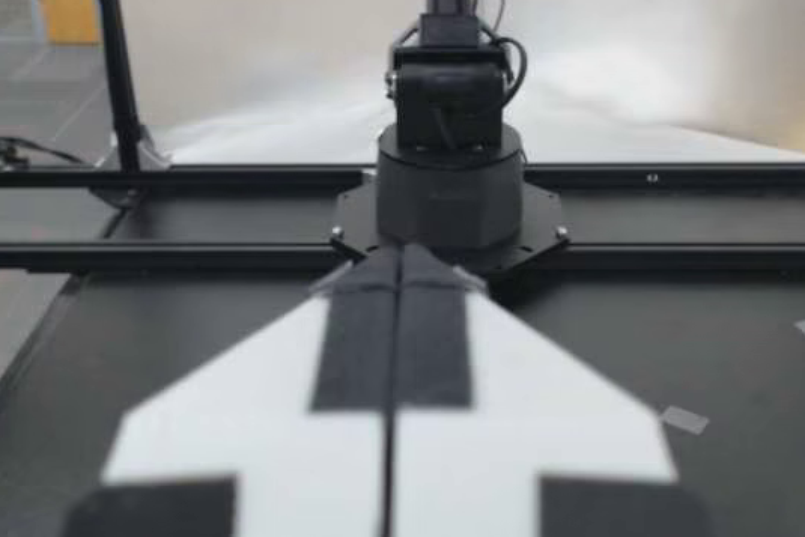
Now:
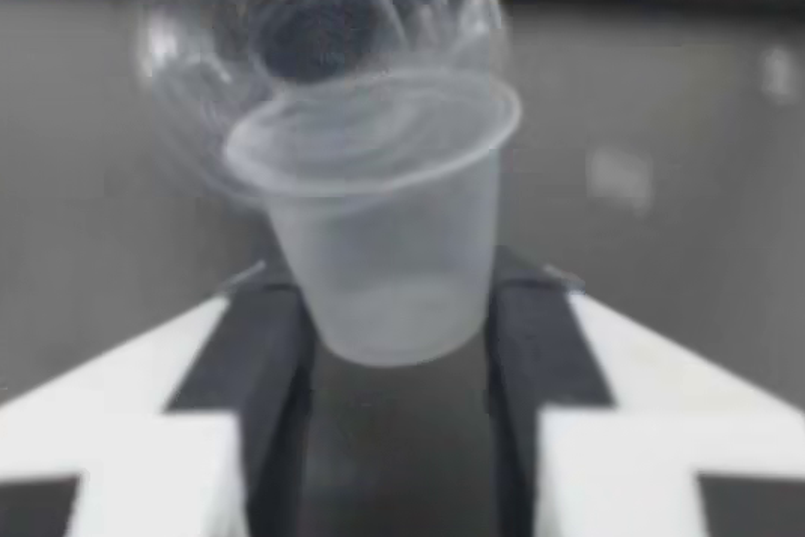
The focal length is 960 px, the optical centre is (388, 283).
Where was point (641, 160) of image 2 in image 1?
[700, 394]
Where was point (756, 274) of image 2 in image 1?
[774, 474]
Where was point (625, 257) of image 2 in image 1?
[682, 465]
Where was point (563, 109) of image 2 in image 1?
[646, 358]
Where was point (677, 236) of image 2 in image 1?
[721, 449]
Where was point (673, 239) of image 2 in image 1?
[717, 452]
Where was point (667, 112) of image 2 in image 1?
[723, 356]
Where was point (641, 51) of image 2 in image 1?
[708, 308]
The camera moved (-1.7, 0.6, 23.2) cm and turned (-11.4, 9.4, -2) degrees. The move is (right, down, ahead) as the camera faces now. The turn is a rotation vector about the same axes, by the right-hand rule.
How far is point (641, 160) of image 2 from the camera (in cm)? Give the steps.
Match in image 1: (700, 394)
Lens distortion: small
Corrected for the turn = (700, 394) rotated by (11.4, -9.4, 2) degrees = (531, 209)
Disparity in x = 531 - 641 = -110 px
Pixels from centre = 531 - 388 = 143 px
Depth = (focal length * move right - pixels from centre * move ahead) / disparity = (960 * (-1.7) - 143 * 23.2) / (-110) = (-1632 - 3317.6) / (-110) = -4949.6 / (-110) = 45.0 cm
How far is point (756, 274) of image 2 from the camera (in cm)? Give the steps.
Match in image 1: (774, 474)
Lens distortion: small
Corrected for the turn = (774, 474) rotated by (11.4, -9.4, 2) degrees = (592, 285)
Disparity in x = 592 - 756 = -164 px
Pixels from centre = 592 - 388 = 204 px
Depth = (focal length * move right - pixels from centre * move ahead) / disparity = (960 * (-1.7) - 204 * 23.2) / (-164) = (-1632 - 4732.8) / (-164) = -6364.8 / (-164) = 38.8 cm
